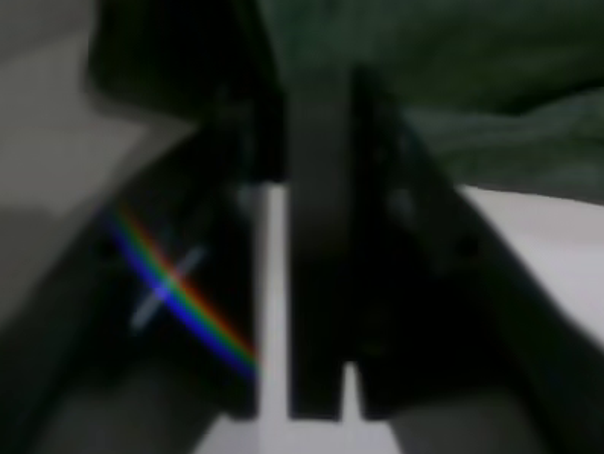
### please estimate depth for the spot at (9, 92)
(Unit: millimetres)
Approx. 129 mm

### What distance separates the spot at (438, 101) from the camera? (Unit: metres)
Approx. 0.16 m

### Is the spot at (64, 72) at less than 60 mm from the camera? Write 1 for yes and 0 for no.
0

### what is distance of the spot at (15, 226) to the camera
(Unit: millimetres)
Approx. 135 mm

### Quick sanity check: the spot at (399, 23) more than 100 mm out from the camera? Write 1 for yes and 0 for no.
1

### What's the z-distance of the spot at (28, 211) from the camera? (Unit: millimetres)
Approx. 136 mm

